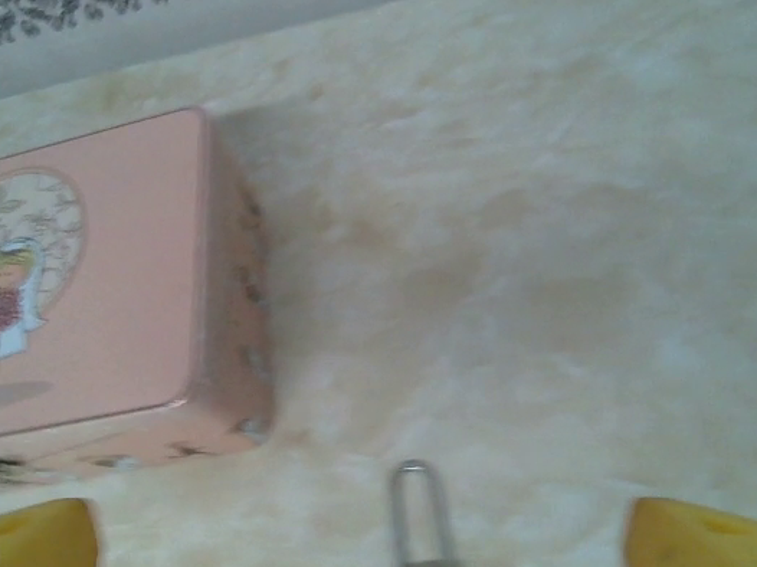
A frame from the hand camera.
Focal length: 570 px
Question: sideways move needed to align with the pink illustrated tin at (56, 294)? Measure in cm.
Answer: 14.7 to the left

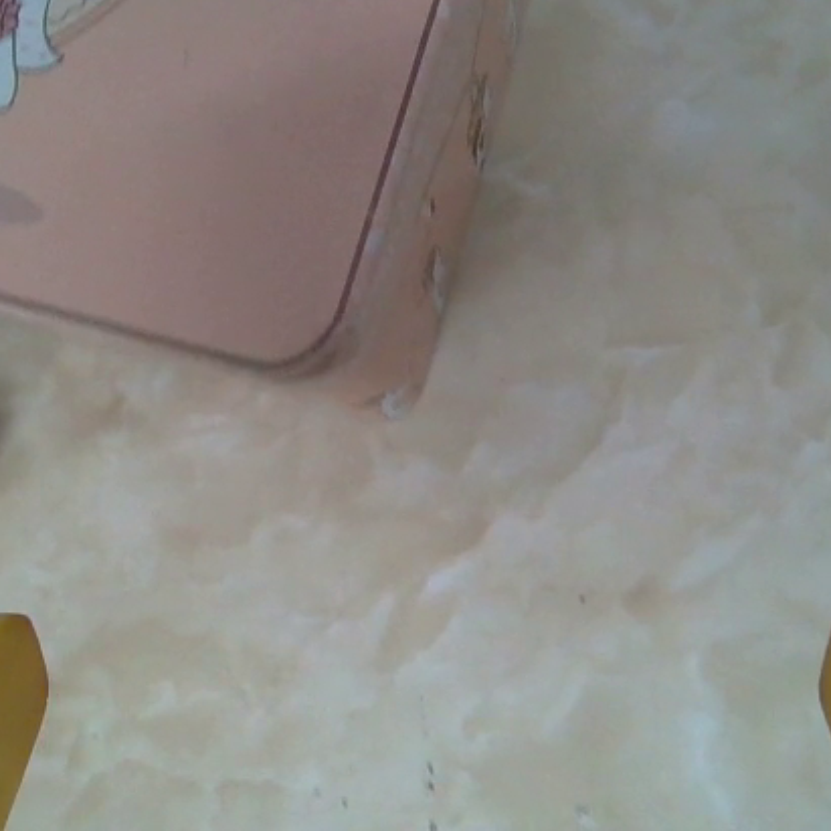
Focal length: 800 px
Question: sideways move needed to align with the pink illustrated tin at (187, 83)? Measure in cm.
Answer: 5.2 to the left

